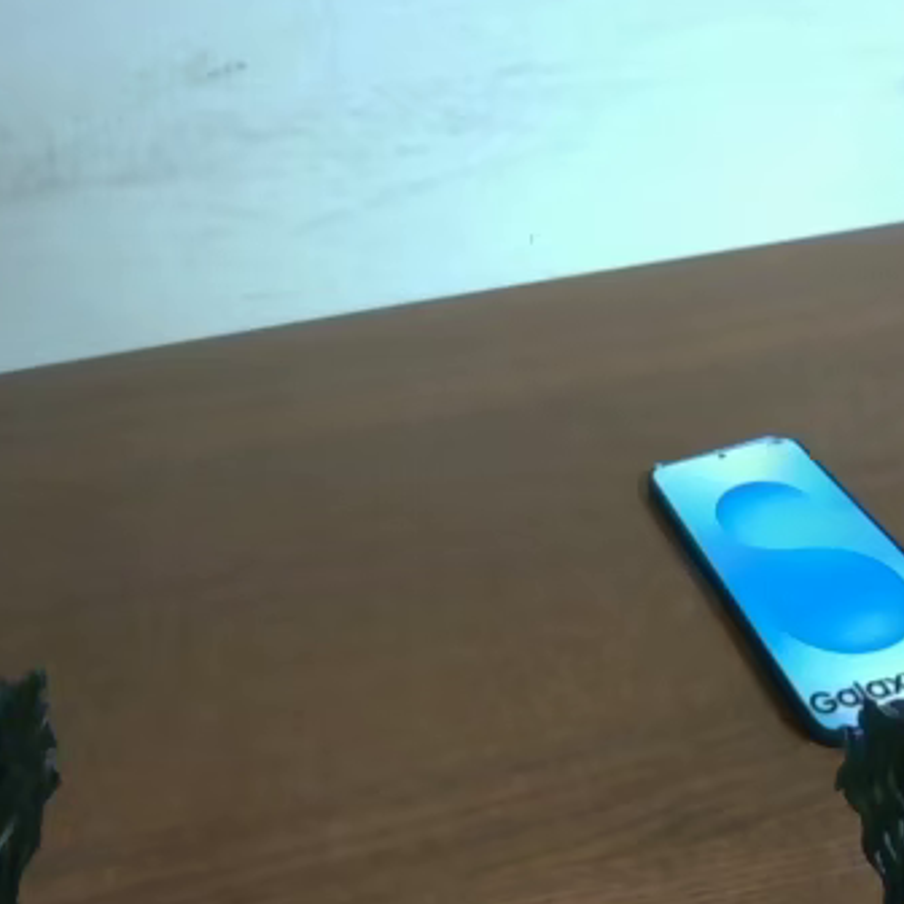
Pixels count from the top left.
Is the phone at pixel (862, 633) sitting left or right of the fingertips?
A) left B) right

B

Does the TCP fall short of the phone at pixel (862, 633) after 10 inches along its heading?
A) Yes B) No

B

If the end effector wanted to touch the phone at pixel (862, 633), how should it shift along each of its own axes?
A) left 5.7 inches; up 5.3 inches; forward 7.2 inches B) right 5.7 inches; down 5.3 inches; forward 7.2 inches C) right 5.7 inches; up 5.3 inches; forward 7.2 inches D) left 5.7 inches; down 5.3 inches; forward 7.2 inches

B

